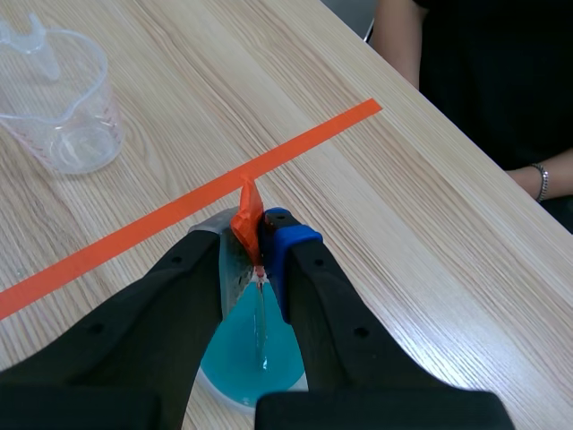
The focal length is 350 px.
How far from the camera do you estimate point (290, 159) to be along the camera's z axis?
35.7cm

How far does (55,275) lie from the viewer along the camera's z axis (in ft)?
0.90

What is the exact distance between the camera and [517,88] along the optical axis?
500 millimetres

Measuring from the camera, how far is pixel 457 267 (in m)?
0.33

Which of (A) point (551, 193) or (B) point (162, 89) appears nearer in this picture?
(B) point (162, 89)

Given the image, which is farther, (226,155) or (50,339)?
(226,155)

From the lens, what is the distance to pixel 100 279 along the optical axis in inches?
10.91

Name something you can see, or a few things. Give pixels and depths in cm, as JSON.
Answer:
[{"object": "forearm", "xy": [402, 39], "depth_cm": 56.0}, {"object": "tag", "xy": [248, 219], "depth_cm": 11.3}, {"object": "blue liquid", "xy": [248, 354], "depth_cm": 25.3}]

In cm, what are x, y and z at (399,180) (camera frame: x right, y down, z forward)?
(11.3, -3.4, 36.8)

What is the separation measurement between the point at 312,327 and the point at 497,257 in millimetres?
332

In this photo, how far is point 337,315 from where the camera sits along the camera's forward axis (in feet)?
0.23

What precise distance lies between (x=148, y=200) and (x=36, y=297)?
0.369ft

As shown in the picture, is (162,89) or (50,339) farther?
(162,89)

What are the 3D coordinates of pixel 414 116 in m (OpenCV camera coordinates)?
(0.146, -0.115, 0.414)

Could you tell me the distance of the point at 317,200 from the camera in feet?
1.12

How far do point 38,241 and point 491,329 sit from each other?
395 millimetres

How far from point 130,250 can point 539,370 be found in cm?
36.7

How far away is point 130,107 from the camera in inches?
13.97
